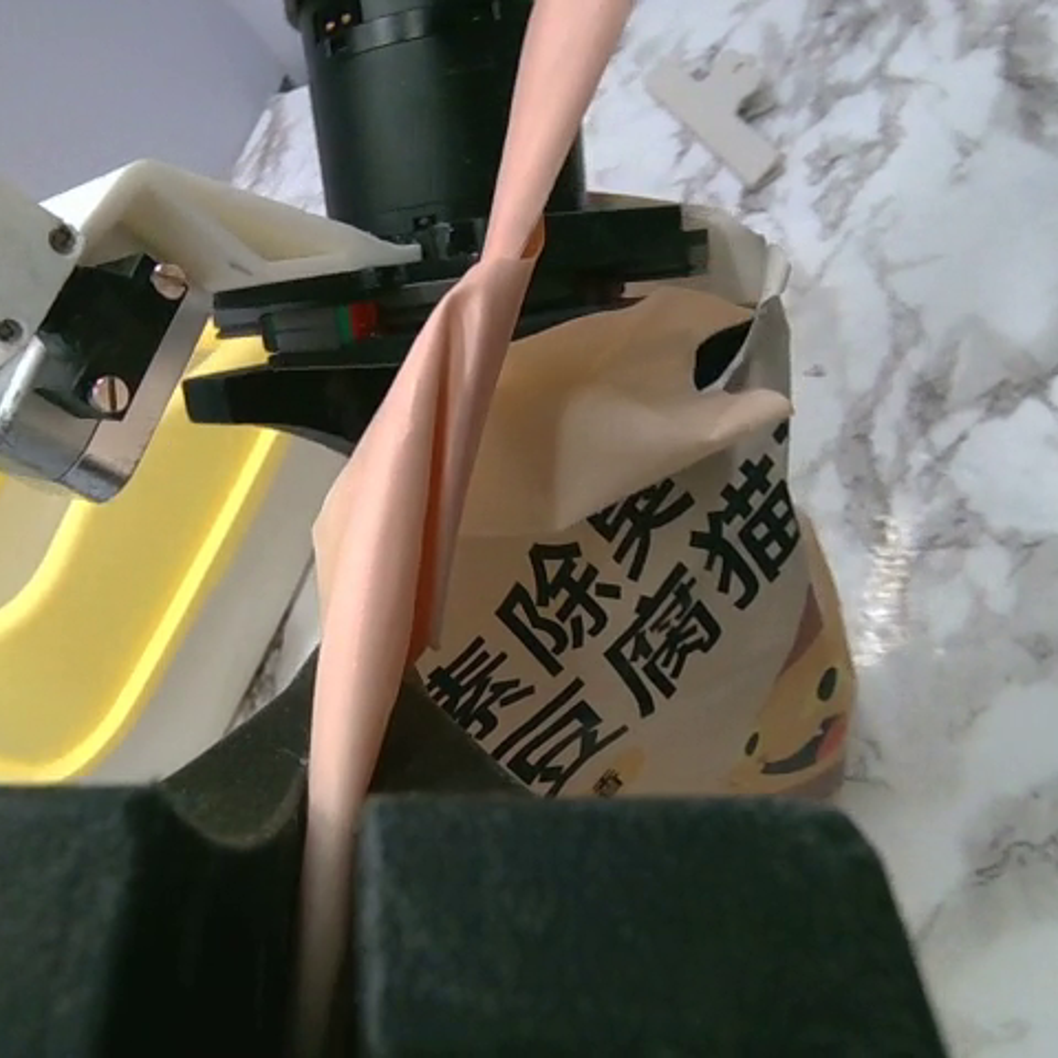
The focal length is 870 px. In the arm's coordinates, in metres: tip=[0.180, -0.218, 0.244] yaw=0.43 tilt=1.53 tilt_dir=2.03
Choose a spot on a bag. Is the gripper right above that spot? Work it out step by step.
Bag: at (644, 640)
Where the gripper would land: (758, 919)
Error right in the picture ≈ 0.034 m (measured parallel to the ground, though from here the point appears left of the landing spot)
Error up in the picture ≈ 0.013 m
Picture right, in the arm's axes = (cos(yaw), sin(yaw)) = (cos(0.43), sin(0.43)) = (0.909, 0.417)
Picture up, in the arm's axes = (-sin(yaw), cos(yaw)) = (-0.417, 0.909)
Move = error right · picture right + error up · picture up = 0.034 · (0.909, 0.417) + 0.013 · (-0.417, 0.909) = (0.025, 0.026) m
New position = tip + move = (0.180, -0.218) + (0.025, 0.026) = (0.205, -0.192) m
Length of the move = √(0.025² + 0.026²) = 0.036 m
Lined up (within 0.02 m)? 0.036 ≥ 0.02, so no
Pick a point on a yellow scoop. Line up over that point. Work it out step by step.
Yellow scoop: at (51, 638)
Where the gripper would land: (758, 919)
Error right in the picture ≈ -0.245 m
Error up in the picture ≈ 0.127 m
Picture right, in the arm's axes = (cos(yaw), sin(yaw)) = (cos(0.43), sin(0.43)) = (0.909, 0.417)
Picture up, in the arm's axes = (-sin(yaw), cos(yaw)) = (-0.417, 0.909)
Move = error right · picture right + error up · picture up = -0.245 · (0.909, 0.417) + 0.127 · (-0.417, 0.909) = (-0.276, 0.013) m
New position = tip + move = (0.180, -0.218) + (-0.276, 0.013) = (-0.096, -0.205) m
Length of the move = √((-0.276)² + 0.013²) = 0.276 m
Lined up before the move (within 0.02 m)? 0.276 ≥ 0.02, so no
